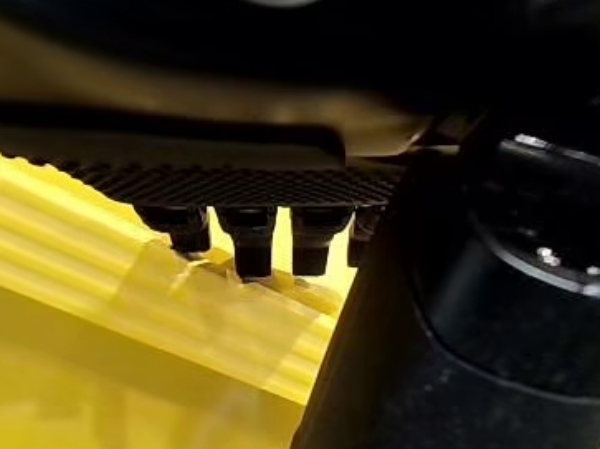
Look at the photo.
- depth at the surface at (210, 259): 166 mm
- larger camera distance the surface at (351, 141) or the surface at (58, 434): the surface at (58, 434)
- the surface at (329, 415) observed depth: 79 mm
